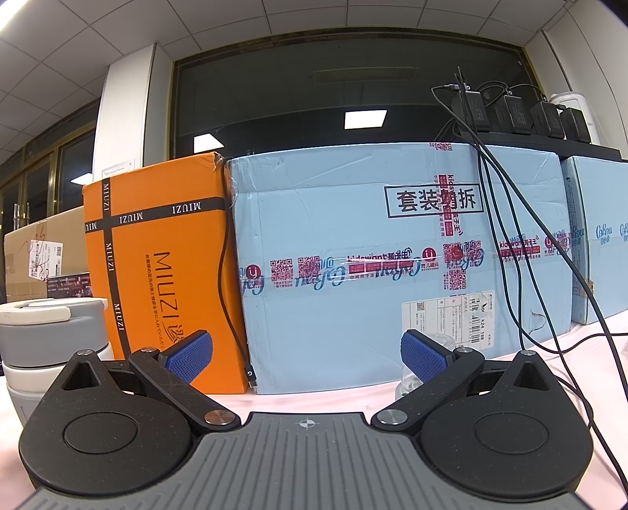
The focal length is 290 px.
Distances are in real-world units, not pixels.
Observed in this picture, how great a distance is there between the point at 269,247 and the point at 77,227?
0.370m

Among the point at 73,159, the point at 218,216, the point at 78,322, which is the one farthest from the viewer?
the point at 73,159

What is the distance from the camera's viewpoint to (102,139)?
169.7 centimetres

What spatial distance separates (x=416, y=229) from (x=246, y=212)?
0.647ft

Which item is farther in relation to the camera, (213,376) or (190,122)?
(190,122)

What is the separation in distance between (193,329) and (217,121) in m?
3.271

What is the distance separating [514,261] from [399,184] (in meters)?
0.188

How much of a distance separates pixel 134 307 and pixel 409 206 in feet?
1.187

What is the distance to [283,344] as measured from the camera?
32.8 cm

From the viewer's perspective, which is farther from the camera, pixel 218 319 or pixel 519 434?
pixel 218 319

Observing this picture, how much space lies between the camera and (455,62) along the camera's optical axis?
2169mm

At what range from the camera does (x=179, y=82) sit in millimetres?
2130

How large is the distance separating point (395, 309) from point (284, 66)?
2.795 metres

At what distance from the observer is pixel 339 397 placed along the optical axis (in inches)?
12.07

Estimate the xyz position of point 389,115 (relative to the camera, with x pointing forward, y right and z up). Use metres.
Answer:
(3.202, 1.045, 1.808)

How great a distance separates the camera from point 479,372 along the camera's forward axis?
7.6 centimetres

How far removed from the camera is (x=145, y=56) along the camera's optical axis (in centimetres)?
165.5

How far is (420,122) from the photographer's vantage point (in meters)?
3.170

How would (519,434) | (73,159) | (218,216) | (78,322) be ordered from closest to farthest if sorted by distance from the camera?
(519,434) < (78,322) < (218,216) < (73,159)

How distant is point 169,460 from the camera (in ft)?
0.131

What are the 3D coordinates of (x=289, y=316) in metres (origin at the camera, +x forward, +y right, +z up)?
(0.327, -0.017, -0.060)

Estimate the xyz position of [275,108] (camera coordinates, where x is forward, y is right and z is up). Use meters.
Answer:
(3.055, -0.341, 1.783)

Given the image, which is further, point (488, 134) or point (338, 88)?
point (338, 88)
